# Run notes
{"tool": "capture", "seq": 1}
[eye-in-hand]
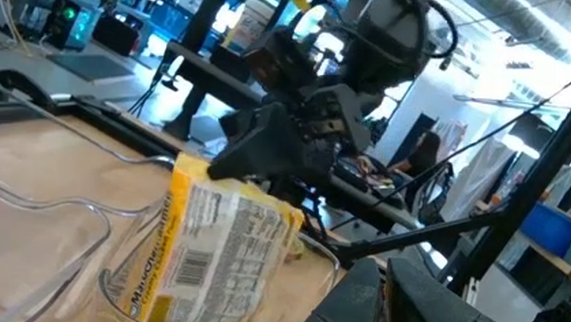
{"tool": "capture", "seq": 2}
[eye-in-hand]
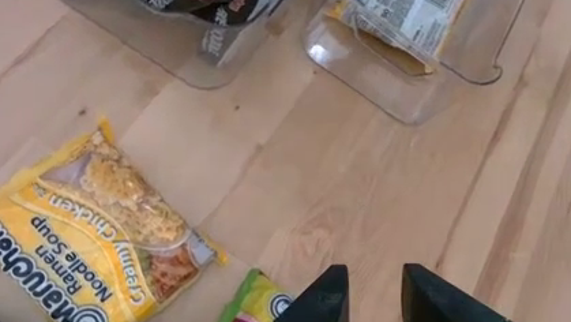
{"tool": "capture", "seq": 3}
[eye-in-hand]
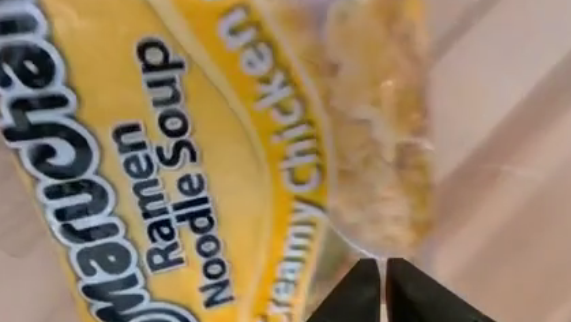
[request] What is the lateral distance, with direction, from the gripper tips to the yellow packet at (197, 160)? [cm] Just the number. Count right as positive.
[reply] -4.3
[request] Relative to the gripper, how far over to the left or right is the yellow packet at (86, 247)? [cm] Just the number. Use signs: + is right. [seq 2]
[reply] -17.6
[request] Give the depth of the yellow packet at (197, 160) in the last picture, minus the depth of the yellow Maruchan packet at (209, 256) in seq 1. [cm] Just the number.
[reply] -26.7
